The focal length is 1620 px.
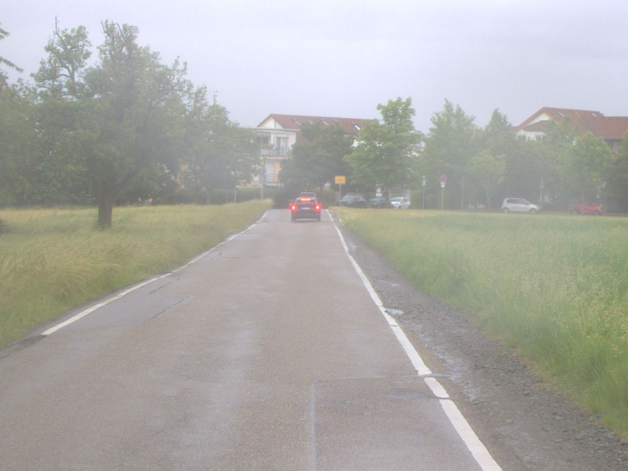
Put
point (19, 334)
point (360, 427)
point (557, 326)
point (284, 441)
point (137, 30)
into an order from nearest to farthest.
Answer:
point (284, 441) → point (360, 427) → point (557, 326) → point (19, 334) → point (137, 30)

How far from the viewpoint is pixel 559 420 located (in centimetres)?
1203

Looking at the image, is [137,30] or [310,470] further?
[137,30]

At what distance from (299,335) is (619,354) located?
6.33m

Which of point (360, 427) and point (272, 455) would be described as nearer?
point (272, 455)

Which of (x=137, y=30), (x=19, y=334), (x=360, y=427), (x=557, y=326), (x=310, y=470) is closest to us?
(x=310, y=470)

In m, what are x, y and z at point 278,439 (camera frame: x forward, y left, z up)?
(10.82, 0.24, -1.35)

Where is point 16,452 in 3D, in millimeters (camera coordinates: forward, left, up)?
(10028, 1843, -1336)

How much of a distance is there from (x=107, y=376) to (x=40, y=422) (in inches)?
118

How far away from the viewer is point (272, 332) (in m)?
18.9

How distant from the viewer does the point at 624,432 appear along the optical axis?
1113cm

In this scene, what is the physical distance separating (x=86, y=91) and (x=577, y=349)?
1849 inches

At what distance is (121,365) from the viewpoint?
49.9 ft

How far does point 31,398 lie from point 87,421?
1.73m

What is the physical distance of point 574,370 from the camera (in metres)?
14.5

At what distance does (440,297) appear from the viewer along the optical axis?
2758cm

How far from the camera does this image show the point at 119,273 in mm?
27356

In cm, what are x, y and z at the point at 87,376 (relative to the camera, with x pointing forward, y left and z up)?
(1430, 200, -124)

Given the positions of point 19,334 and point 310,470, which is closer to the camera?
point 310,470

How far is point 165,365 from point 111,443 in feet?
16.2

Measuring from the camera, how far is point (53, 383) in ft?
45.1

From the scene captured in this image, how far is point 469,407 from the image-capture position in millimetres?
12848

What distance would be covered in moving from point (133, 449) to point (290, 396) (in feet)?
9.95
